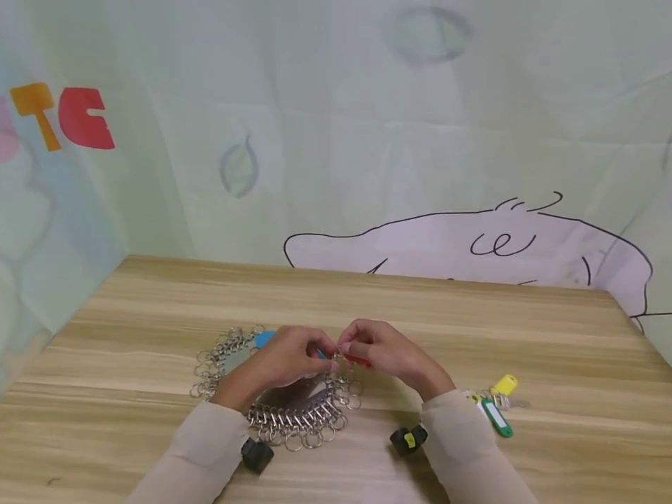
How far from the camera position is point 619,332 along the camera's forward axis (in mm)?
629

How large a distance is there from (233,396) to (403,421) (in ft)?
0.786

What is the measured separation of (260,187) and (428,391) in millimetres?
425

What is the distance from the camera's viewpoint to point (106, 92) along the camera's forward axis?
482 millimetres

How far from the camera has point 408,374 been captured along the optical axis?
16.22 inches

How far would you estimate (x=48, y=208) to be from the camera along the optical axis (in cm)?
48.2

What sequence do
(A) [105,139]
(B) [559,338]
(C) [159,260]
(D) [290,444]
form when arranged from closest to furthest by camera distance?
(D) [290,444] → (A) [105,139] → (B) [559,338] → (C) [159,260]

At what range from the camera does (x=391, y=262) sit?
69.2cm

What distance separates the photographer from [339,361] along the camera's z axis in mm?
494

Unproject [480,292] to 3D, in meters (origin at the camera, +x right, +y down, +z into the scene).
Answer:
(0.285, 0.088, 0.681)

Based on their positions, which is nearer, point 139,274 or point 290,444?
point 290,444

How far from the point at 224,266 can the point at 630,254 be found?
767 mm

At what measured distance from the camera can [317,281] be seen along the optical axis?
0.668 metres

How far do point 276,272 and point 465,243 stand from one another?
370mm

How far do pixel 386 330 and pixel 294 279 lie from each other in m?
0.266

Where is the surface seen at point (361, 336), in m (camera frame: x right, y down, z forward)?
(0.036, 0.135, 0.492)

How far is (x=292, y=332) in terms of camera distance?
44.0 centimetres

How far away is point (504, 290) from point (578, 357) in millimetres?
169

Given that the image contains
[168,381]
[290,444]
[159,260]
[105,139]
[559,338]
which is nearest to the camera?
[290,444]

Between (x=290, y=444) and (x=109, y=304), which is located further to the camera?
(x=109, y=304)

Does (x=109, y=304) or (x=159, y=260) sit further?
(x=159, y=260)

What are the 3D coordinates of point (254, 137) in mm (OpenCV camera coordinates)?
(-126, -195, 524)

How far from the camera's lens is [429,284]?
690 millimetres
